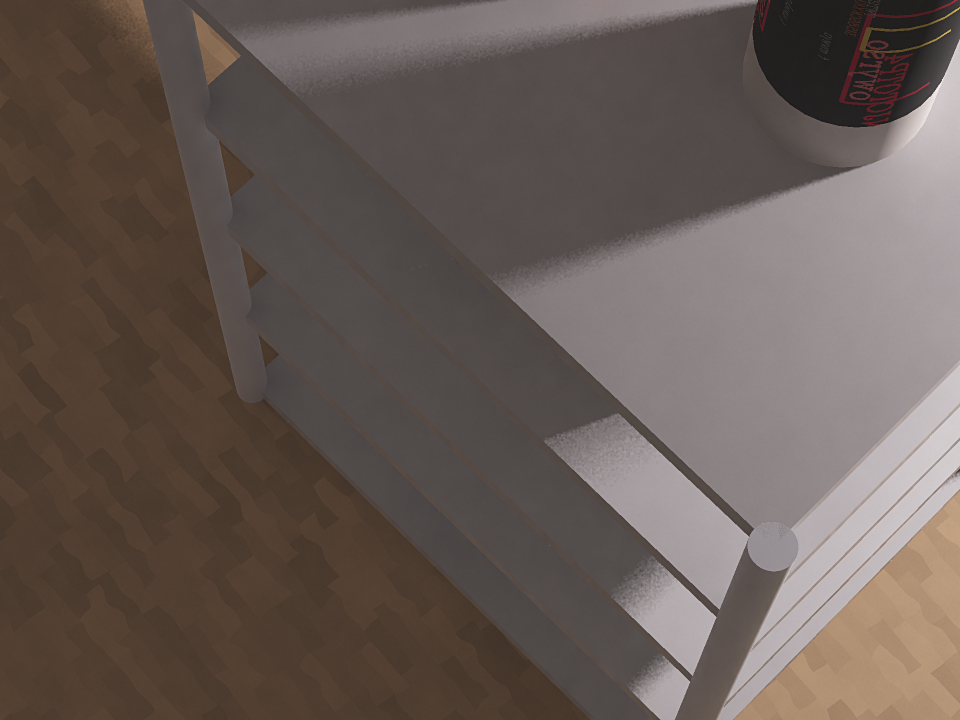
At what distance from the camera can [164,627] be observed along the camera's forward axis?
158.6 centimetres

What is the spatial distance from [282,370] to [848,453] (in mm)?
630

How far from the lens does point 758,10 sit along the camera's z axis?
103.4 centimetres

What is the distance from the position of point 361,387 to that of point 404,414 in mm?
27

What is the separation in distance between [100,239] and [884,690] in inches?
20.97

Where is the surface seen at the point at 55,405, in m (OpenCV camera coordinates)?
(-0.249, 0.027, 1.627)

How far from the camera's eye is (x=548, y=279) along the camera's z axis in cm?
106.5

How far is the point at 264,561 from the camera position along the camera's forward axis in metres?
1.599

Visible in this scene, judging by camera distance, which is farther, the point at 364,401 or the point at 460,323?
the point at 364,401

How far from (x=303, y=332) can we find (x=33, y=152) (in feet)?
0.927

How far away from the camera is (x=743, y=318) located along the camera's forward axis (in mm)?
1061

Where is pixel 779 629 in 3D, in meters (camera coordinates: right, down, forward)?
(0.155, 0.140, 1.437)

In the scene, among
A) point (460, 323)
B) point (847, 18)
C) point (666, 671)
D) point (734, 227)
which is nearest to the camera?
point (847, 18)

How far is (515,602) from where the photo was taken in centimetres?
157.9

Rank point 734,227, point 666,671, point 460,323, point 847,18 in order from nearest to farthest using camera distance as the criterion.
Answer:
point 847,18 → point 734,227 → point 460,323 → point 666,671

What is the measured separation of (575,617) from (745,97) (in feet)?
1.394

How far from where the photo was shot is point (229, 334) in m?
1.513

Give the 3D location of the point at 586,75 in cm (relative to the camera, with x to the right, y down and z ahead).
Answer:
(4.2, -11.2, 109.2)

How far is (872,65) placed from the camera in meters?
0.990

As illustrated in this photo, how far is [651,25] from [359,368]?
0.425 metres

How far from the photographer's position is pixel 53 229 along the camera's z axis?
1662mm

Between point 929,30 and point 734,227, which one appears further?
point 734,227
